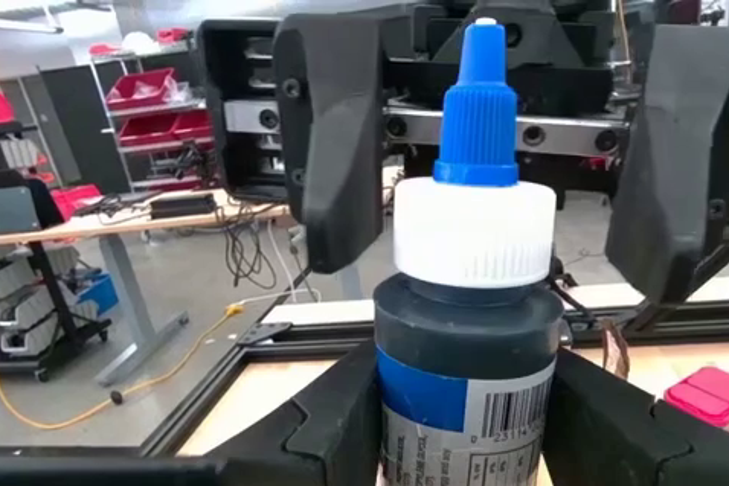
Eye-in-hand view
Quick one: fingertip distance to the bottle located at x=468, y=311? 3.0 centimetres.
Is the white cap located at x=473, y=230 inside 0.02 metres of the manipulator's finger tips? No.
